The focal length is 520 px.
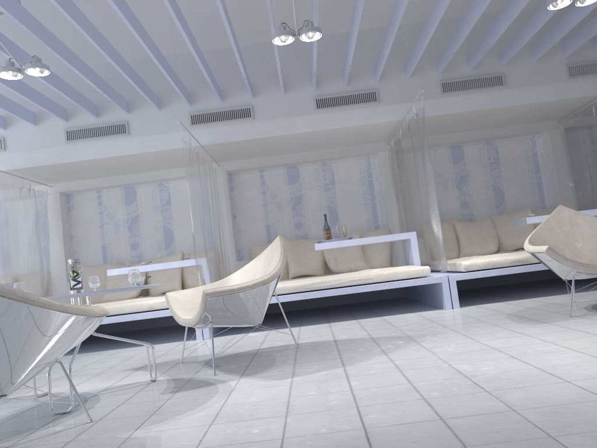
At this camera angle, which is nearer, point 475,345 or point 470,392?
point 470,392

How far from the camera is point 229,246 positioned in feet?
21.8

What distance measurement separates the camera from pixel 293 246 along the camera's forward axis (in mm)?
6482

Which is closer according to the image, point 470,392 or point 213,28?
point 470,392

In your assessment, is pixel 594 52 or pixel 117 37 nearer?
pixel 117 37

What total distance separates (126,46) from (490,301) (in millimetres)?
4506

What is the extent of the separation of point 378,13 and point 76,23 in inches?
122

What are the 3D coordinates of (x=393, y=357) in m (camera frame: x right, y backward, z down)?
(0.49, -2.70, 0.70)

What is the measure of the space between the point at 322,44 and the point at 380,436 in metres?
5.01

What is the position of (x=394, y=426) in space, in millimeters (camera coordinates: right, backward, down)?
(300, -1608, 630)

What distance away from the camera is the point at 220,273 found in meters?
5.87

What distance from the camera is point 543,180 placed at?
681cm

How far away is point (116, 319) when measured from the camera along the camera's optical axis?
4.57 meters

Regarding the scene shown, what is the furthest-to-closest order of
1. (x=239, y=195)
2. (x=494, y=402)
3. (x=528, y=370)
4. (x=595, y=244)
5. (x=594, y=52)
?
(x=239, y=195)
(x=594, y=52)
(x=595, y=244)
(x=528, y=370)
(x=494, y=402)

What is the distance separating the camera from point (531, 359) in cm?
227

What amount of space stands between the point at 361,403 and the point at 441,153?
5474 millimetres

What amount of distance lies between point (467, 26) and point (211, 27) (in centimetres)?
252

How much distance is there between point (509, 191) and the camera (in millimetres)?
6812

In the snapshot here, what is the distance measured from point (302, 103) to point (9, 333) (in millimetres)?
4497

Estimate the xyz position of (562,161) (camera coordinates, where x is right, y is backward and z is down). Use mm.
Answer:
(3388, -6626, -796)

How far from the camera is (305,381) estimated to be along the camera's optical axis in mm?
2407

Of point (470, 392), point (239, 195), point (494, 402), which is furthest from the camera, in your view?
point (239, 195)

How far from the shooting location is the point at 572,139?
6369 mm
